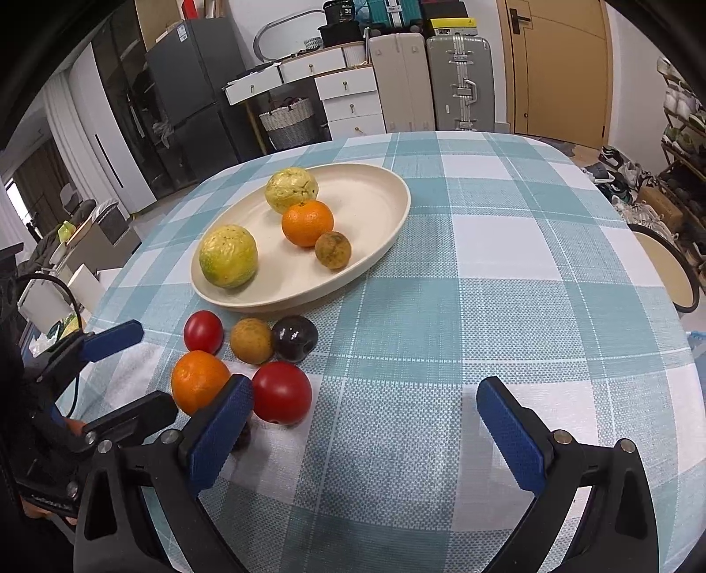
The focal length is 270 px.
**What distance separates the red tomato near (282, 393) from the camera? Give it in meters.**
Approx. 0.117 m.

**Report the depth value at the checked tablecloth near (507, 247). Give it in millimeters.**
Approx. 184 mm.

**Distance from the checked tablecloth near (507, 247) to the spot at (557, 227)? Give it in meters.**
Approx. 0.066 m.

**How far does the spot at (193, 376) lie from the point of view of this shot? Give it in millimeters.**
Approx. 126 mm.

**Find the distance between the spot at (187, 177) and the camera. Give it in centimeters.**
Approx. 201.2 cm.

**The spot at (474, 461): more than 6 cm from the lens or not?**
Yes.

